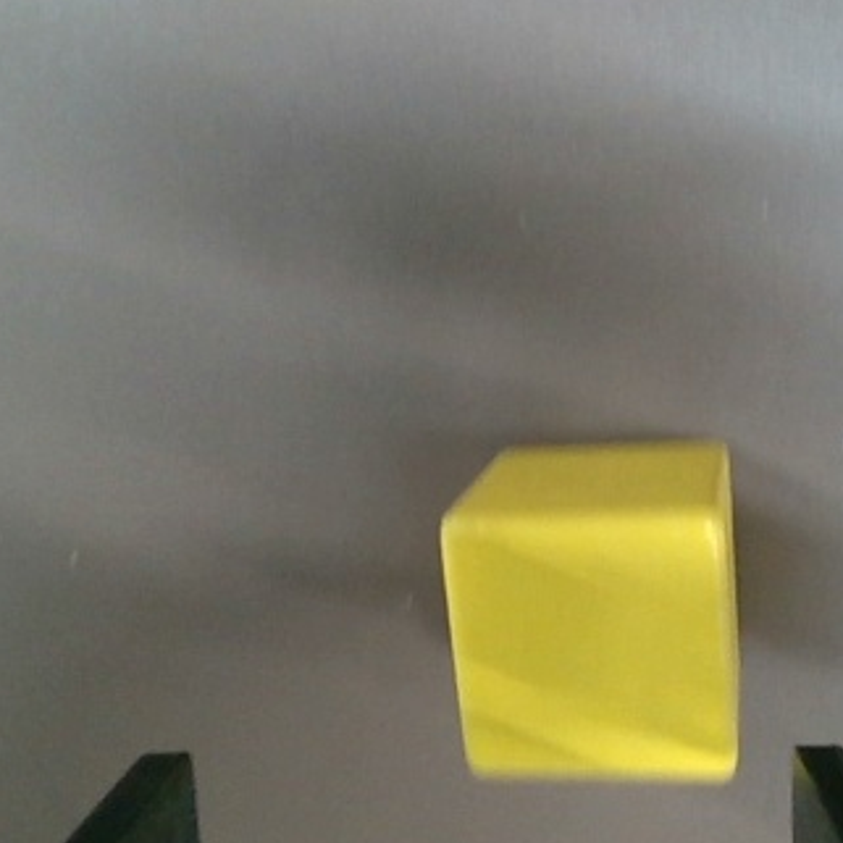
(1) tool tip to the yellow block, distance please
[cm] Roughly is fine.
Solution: 4
